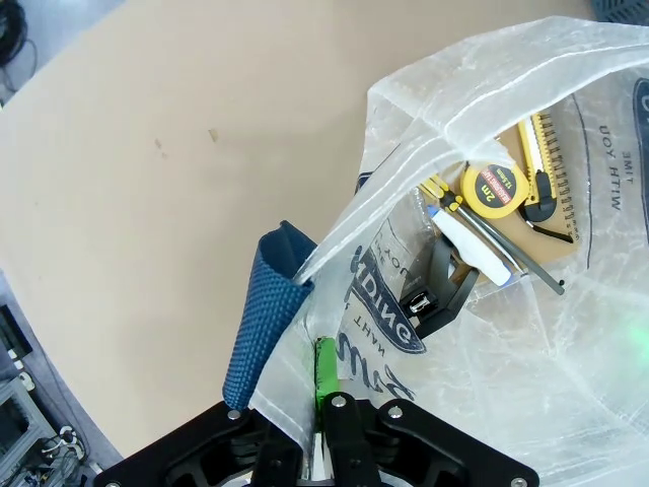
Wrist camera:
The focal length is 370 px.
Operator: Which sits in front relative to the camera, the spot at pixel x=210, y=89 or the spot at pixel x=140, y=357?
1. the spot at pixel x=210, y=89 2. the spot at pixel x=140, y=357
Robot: 1
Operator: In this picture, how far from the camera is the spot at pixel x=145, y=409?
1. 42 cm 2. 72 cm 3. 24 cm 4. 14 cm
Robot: 1
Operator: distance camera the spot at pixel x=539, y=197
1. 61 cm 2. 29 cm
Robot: 2
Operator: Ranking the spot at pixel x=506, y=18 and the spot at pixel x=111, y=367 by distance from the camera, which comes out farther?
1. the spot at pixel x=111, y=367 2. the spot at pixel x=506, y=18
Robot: 1
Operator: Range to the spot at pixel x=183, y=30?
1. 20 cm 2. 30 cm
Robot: 2
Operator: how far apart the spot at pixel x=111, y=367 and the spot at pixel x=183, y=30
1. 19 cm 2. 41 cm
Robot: 2
